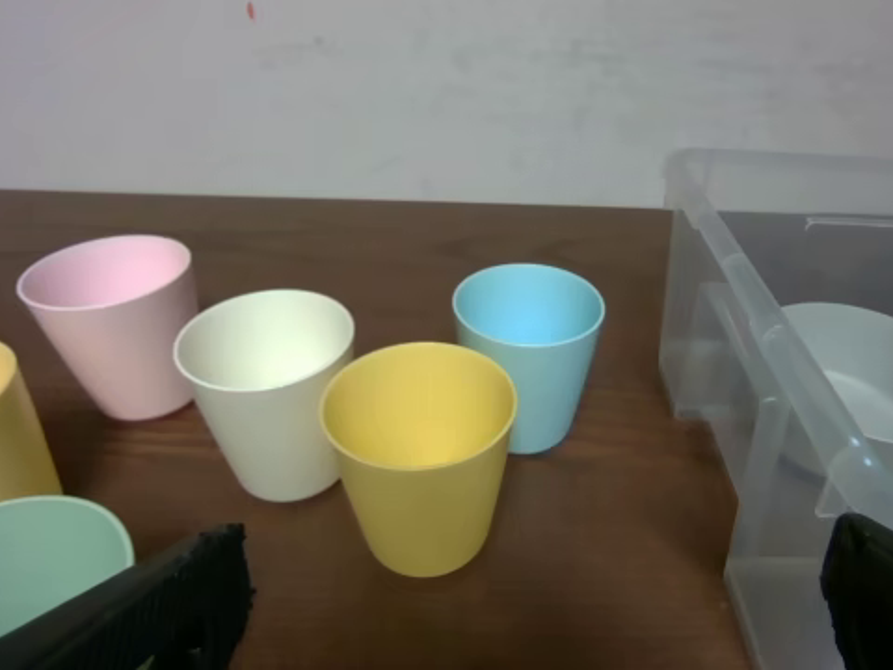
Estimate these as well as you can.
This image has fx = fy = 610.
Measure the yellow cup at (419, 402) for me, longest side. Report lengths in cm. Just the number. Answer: 10.0
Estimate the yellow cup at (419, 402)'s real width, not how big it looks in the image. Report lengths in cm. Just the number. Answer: 6.8
